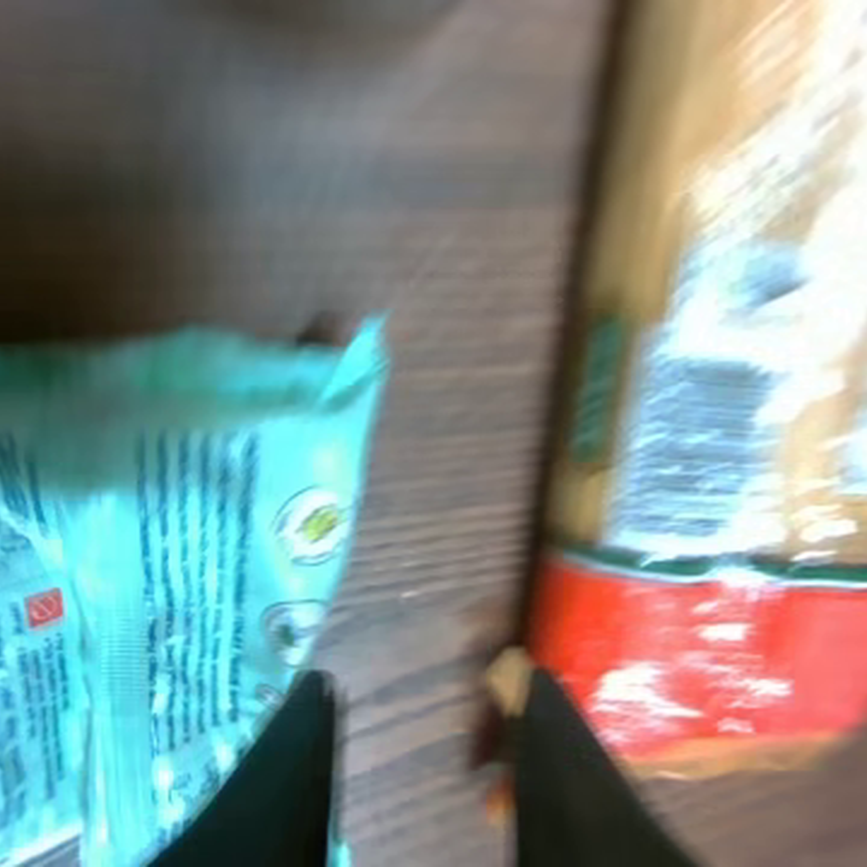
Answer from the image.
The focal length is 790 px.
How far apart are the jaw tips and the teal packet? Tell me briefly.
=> The distance from the fingertips to the teal packet is 5.2 centimeters.
